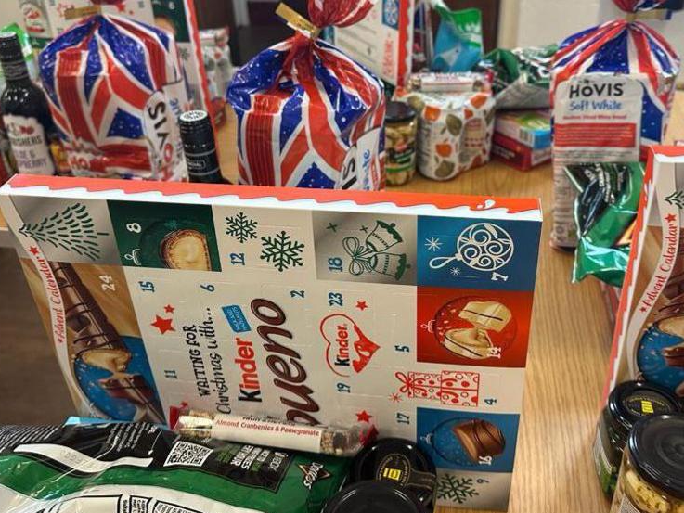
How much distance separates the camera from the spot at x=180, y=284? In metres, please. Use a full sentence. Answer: The z-distance from the camera to the spot at x=180, y=284 is 0.693 m.
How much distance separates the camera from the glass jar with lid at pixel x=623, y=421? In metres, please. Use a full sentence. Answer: The z-distance from the camera to the glass jar with lid at pixel x=623, y=421 is 0.703 m.
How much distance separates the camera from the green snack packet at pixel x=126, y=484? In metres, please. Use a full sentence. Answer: The z-distance from the camera to the green snack packet at pixel x=126, y=484 is 0.673 m.
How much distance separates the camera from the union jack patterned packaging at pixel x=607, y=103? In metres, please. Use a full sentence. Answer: The z-distance from the camera to the union jack patterned packaging at pixel x=607, y=103 is 0.915 m.
